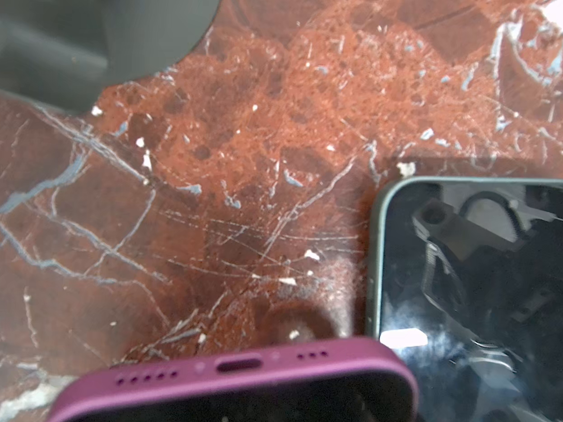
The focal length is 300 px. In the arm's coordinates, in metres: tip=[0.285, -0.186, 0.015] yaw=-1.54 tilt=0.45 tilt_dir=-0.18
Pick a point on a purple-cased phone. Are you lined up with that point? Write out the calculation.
Purple-cased phone: at (147, 384)
Going straight down, the gripper lands at: (242, 370)
Error right in the picture ~ -0.021 m
Error up in the picture ~ 0.023 m (as if seen from straight overhead; perspective puts the point's pixel below the landing spot)
Picture right, in the arm's axes = (cos(yaw), sin(yaw)) = (cos(-1.54), sin(-1.54)) = (0.031, -1.000)
Picture up, in the arm's axes = (-sin(yaw), cos(yaw)) = (1.000, 0.031)
Move = error right * picture right + error up * picture up = -0.021 * (0.031, -1.000) + 0.023 * (1.000, 0.031) = (0.022, 0.022) m
Target = tip + move = (0.285, -0.186) + (0.022, 0.022) = (0.307, -0.164) m
Distance to move = sqrt(0.022**2 + 0.022**2) = 0.031 m
Lined up (within 0.02 m)? 0.031 >= 0.02, so no
